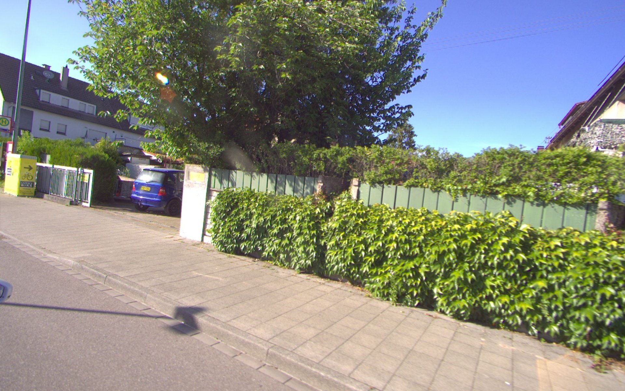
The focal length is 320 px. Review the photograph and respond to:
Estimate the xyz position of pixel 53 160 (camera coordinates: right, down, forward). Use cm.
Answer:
(-1039, -168, 1279)

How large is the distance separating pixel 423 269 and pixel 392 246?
1.75ft

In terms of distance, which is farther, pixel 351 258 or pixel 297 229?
pixel 297 229

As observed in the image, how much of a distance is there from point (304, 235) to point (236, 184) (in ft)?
7.23

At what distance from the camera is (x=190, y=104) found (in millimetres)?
6910

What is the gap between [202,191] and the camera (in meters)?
7.32

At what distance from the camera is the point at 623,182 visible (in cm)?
376

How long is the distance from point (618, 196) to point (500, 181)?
3.94 ft

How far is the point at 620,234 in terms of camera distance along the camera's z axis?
3.67 metres

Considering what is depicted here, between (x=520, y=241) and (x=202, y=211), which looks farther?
(x=202, y=211)

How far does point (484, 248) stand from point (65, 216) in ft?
34.9

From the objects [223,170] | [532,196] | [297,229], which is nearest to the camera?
[532,196]

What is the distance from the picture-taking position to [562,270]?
12.3 ft

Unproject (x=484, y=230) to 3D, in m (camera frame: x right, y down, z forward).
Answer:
(2.30, 0.34, 4.32)

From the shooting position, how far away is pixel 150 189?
10922 millimetres

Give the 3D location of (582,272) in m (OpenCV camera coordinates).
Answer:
(3.00, 0.74, 3.58)

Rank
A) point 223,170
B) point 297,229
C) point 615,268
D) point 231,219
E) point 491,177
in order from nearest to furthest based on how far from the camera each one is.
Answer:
1. point 615,268
2. point 491,177
3. point 297,229
4. point 231,219
5. point 223,170

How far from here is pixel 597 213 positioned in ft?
12.5

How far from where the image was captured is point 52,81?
121 feet

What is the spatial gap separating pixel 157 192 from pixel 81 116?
3460 cm

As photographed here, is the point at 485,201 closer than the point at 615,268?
No

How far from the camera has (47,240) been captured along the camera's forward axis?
21.5ft

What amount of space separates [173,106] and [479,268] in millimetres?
7026
